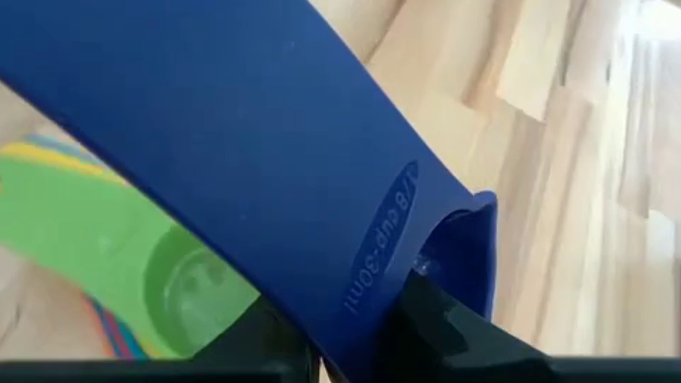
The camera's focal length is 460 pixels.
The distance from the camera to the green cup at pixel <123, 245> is 20.8 centimeters.
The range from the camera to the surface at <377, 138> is 8.5 centimeters.
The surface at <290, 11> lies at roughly 7.4 centimeters from the camera.
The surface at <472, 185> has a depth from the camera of 30.9 centimeters.
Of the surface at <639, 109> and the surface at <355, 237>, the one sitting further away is the surface at <639, 109>.
